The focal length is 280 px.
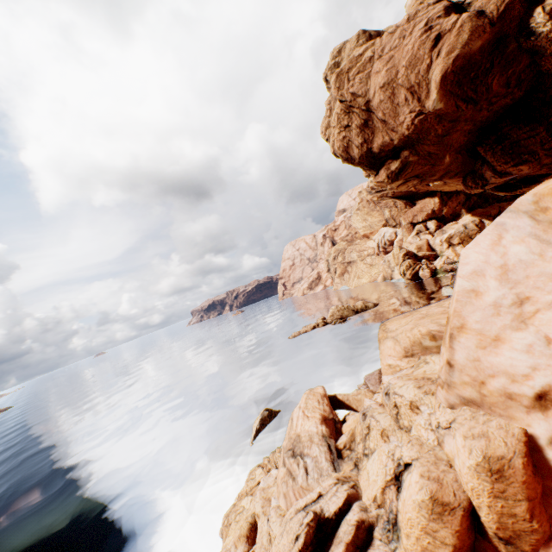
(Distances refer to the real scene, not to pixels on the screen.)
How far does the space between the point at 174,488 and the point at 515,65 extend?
43681mm

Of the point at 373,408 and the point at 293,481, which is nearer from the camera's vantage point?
the point at 373,408

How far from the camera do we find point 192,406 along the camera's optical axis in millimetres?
34188

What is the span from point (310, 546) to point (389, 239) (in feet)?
260

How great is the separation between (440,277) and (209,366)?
47969 millimetres

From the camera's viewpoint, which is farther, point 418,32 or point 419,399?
point 418,32

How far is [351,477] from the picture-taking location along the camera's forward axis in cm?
826

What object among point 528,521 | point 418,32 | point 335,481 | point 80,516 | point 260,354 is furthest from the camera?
point 260,354

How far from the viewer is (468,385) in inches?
232

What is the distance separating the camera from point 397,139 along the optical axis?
101 feet

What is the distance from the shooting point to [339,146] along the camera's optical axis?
121 feet

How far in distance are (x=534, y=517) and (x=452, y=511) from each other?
1280 mm

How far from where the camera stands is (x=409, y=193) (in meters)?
73.9

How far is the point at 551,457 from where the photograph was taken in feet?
16.4

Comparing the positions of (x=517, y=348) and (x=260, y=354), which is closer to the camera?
(x=517, y=348)

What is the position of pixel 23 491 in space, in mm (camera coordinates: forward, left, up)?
(28172, 25751, -21965)

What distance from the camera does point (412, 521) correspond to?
5789mm

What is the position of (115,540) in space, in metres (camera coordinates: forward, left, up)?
(16.42, 9.57, -15.73)

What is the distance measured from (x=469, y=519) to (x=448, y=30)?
111ft

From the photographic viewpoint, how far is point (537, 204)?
5.28 metres

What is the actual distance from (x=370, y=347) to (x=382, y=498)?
85.0ft

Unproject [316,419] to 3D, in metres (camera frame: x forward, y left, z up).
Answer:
(10.41, -1.51, -5.42)

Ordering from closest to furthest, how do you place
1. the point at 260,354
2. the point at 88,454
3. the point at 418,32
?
the point at 418,32 → the point at 88,454 → the point at 260,354
